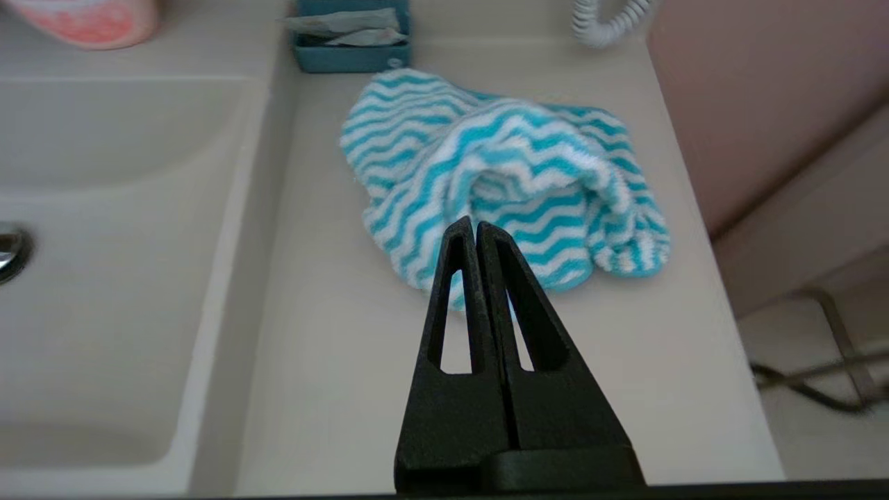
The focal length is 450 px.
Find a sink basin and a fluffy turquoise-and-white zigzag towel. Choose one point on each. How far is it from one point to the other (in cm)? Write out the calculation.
Sink basin: pixel (137, 169), depth ≈ 43.8 cm
Fluffy turquoise-and-white zigzag towel: pixel (510, 162), depth ≈ 27.9 cm
Gap across the image ≈ 34.6 cm
Depth gap = 43.8 - 27.9 = 15.9 cm
Straight-line distance = sqrt(gap across the image^2 + depth gap^2) = sqrt(34.6^2 + 15.9^2) = 38.1 cm
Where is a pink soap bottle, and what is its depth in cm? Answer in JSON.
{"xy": [100, 25], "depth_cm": 35.8}
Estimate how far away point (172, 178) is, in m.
0.437
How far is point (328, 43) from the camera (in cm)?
40.3
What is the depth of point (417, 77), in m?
0.391
